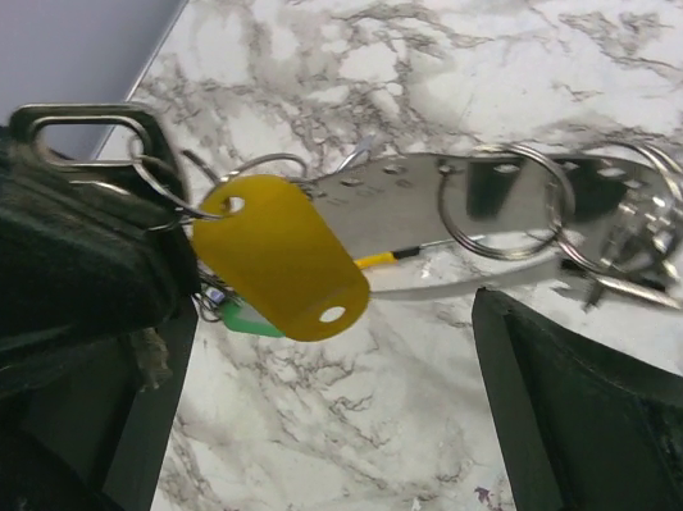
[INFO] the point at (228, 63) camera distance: 51 centimetres.
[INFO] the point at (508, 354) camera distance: 12 centimetres.
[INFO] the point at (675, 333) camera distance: 30 centimetres.
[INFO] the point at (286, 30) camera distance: 49 centimetres.
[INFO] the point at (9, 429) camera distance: 7 centimetres.
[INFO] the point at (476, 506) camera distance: 33 centimetres.
